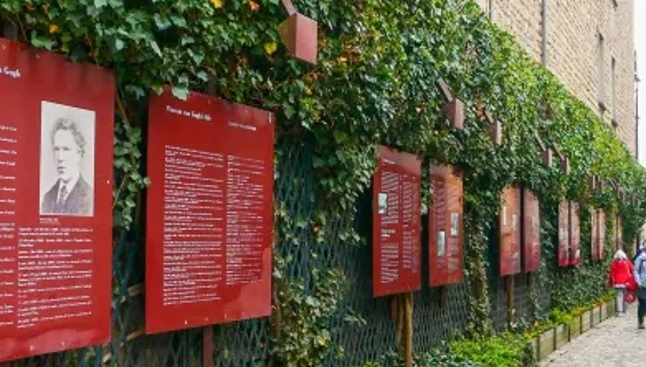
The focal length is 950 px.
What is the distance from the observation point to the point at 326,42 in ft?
20.4

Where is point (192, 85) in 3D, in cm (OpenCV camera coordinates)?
(-69, -53, 524)

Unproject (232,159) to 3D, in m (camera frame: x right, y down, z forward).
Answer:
(-0.50, -0.13, 5.40)

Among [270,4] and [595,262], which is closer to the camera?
[270,4]

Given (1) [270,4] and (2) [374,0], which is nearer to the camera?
(1) [270,4]

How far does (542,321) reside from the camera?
14.1 metres

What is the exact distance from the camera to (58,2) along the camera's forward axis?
4012mm

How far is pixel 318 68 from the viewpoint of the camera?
6220 mm

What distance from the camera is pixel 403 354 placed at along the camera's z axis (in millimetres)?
8460

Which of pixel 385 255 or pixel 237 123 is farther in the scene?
pixel 385 255

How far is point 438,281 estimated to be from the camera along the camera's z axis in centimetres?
913

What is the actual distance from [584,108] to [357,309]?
1108 centimetres

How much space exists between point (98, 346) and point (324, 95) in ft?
8.20

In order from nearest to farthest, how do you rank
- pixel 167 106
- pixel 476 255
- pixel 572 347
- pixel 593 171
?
1. pixel 167 106
2. pixel 476 255
3. pixel 572 347
4. pixel 593 171

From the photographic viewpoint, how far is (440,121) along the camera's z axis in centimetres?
882

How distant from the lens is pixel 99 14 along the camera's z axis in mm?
4173

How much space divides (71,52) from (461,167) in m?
6.31

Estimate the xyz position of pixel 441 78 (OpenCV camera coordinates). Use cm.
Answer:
(108, -95, 860)

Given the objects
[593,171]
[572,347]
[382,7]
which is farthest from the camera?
[593,171]

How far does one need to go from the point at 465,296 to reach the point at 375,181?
342 centimetres

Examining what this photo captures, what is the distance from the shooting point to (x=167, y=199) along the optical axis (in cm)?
489

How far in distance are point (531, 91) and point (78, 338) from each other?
9.05 metres

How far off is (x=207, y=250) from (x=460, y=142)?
4.83m
